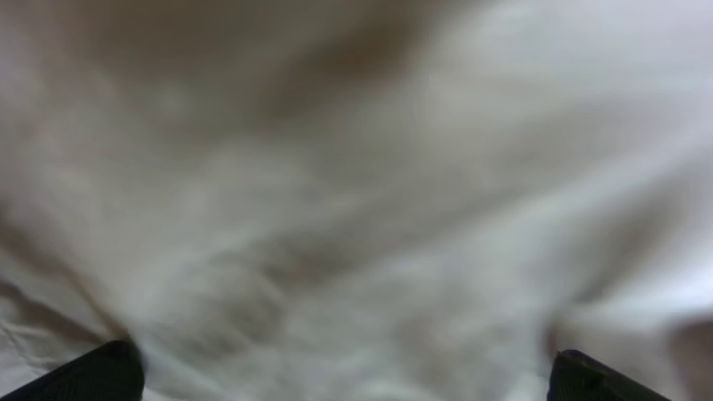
Q: How far is the spot at [39, 384] from me, looking through this camera? Report lengths in inches. Digits only.
A: 2.7
Q: Relative to the camera, is the spot at [88, 374] farther off than the spot at [15, 373]? (Y/N)
A: N
Q: Would you say the spot at [577, 366] lies more than 2 inches from where the camera is? (Y/N)
A: Y
Q: Could you check if the spot at [73, 338] is closer to the camera than 2 inches? (Y/N)
A: N
Q: The spot at [443, 92] is less than 1 inch from camera, true? (Y/N)
A: N
Q: How far off is the spot at [39, 384] from the spot at [73, 338]? Report lengths in inches. Digits only.
A: 1.2
Q: How far is the spot at [15, 373] from the spot at [88, 374]? Report lengths in inches. Digits only.
A: 1.5
